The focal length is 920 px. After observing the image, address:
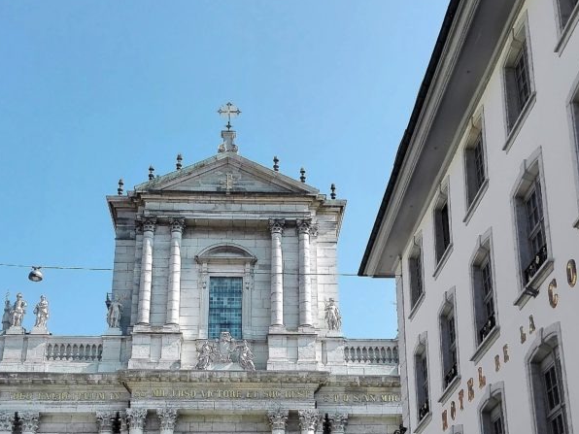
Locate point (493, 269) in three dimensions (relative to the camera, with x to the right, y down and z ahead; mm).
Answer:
(3467, 890, 15547)

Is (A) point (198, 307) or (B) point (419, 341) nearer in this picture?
(B) point (419, 341)

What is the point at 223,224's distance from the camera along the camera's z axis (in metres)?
42.8

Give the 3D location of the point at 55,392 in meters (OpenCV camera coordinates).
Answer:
(-9.83, 7.39, 38.55)

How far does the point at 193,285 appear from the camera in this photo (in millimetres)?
41589

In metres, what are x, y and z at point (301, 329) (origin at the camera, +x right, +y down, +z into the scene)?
(0.53, 4.92, 40.00)

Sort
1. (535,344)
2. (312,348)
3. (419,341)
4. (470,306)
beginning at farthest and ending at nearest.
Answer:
(312,348) → (419,341) → (470,306) → (535,344)

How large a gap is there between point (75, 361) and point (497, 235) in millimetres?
28102

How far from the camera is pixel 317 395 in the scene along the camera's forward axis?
38807mm

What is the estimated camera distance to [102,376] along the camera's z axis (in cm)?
3856

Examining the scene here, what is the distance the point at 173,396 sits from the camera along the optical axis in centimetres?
3809

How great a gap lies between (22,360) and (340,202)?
16348 mm

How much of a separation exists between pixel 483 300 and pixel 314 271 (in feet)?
83.8

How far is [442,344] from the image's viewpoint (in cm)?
1860

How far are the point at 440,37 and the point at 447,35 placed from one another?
0.20 meters

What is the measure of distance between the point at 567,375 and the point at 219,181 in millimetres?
32631

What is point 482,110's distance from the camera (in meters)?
17.3

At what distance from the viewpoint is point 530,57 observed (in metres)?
14.7

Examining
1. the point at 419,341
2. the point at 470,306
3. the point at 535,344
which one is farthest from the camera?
the point at 419,341

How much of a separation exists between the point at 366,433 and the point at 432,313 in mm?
20150

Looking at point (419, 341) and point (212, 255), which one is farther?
point (212, 255)

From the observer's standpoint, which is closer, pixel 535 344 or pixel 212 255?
pixel 535 344

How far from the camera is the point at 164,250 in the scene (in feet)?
139
